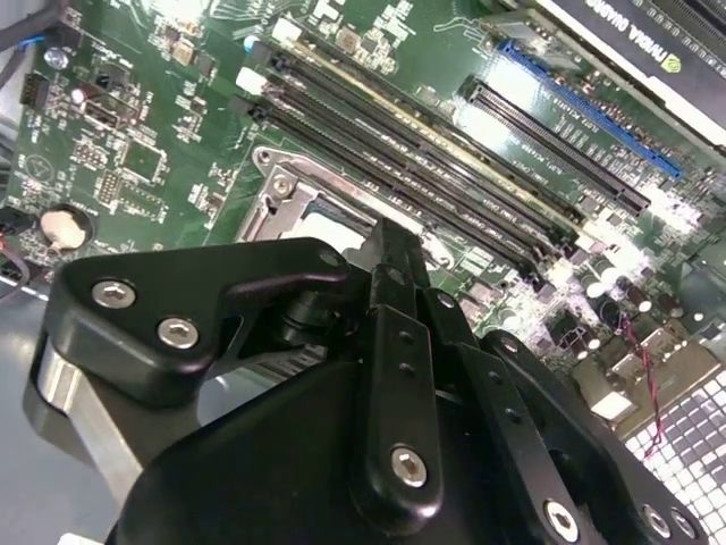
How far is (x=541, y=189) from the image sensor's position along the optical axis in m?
0.193

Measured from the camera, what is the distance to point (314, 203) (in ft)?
0.651

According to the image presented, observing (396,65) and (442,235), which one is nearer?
(396,65)

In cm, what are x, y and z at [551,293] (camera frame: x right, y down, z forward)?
(8.5, 1.0, 20.0)

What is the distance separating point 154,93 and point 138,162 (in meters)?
0.032

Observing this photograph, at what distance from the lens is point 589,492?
3.48 inches

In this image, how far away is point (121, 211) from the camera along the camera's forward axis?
0.690ft

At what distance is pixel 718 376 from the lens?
192 millimetres

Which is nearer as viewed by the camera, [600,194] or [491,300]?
[600,194]

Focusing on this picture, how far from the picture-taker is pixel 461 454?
0.260 feet

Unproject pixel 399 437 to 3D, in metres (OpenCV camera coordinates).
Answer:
(0.006, 0.025, 0.067)

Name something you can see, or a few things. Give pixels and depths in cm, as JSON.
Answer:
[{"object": "cpu", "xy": [340, 236], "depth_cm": 20.3}]

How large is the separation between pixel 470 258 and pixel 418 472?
0.528 feet

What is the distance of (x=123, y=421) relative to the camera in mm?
65

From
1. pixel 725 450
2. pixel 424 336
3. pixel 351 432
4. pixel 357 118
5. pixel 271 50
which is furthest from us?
pixel 725 450

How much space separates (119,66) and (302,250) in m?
0.133

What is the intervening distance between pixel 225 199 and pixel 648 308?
0.204m

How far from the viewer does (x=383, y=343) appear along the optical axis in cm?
8.7
